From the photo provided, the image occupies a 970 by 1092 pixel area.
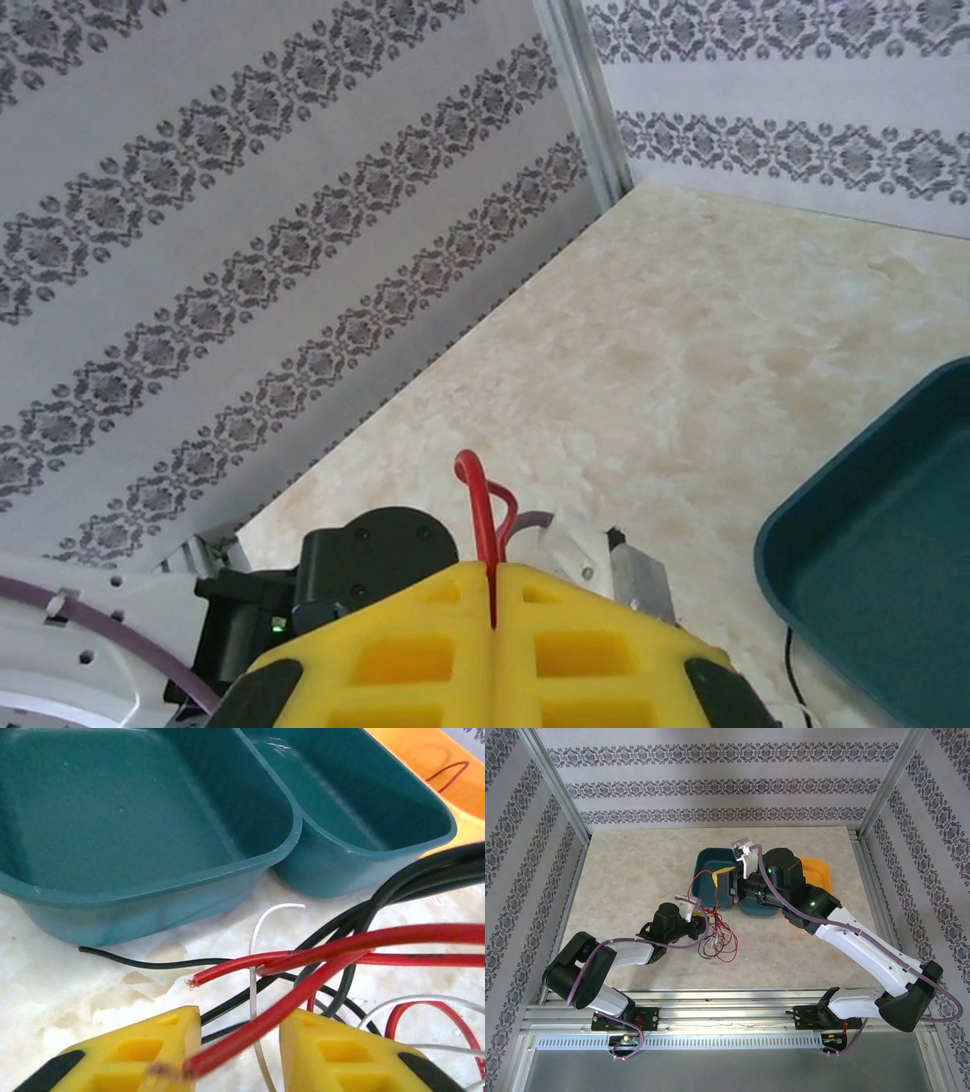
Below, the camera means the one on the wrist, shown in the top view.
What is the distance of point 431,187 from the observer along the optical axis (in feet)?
2.366

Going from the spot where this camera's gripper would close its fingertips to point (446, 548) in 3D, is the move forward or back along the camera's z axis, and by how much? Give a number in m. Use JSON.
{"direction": "forward", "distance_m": 0.171}

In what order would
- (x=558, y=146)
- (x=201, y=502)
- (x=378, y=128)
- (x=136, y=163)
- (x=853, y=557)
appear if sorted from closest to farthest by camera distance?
1. (x=853, y=557)
2. (x=136, y=163)
3. (x=378, y=128)
4. (x=201, y=502)
5. (x=558, y=146)

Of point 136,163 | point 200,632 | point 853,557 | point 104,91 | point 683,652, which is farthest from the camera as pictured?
point 136,163

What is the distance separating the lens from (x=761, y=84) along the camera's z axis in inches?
23.57

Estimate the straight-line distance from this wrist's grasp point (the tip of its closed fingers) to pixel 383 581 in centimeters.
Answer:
17.1

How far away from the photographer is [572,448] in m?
0.569

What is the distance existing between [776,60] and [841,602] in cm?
49.0

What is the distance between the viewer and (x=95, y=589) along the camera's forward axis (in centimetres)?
25.8

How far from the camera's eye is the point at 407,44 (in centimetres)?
63.9

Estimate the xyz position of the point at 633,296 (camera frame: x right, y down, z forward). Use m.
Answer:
(0.170, -0.084, 0.680)

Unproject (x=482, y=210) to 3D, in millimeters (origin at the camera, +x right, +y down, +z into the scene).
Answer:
(-3, -208, 774)

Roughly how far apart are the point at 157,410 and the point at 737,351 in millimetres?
597

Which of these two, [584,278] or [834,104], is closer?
[834,104]

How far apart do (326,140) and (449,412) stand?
0.322 m

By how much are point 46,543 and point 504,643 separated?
736mm

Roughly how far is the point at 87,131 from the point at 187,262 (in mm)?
139

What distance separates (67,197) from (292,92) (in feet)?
0.746

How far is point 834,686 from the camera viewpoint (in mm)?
361

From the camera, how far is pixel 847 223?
61.8 cm

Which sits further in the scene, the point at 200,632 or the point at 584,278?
the point at 584,278

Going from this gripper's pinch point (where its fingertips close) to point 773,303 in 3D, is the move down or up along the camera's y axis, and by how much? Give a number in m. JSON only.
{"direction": "up", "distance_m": 0.101}

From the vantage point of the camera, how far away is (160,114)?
53.8cm

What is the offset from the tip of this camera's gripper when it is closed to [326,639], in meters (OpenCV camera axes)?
(-0.019, -0.004, -0.025)

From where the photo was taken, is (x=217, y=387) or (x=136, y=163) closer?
(x=136, y=163)

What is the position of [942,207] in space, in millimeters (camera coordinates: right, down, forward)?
(420, -150, 542)

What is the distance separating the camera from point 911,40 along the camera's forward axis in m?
0.476
